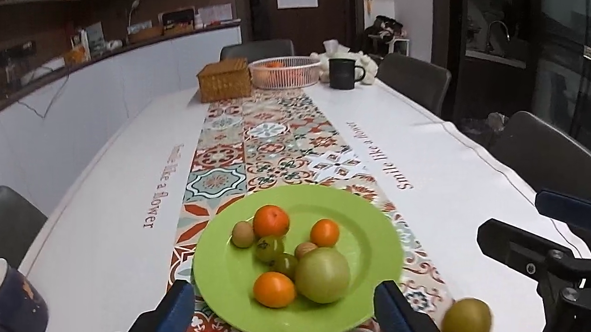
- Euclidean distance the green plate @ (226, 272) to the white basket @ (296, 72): 29.4 inches
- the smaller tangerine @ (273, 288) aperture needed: 1.5 inches
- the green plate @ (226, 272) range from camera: 11.3 inches
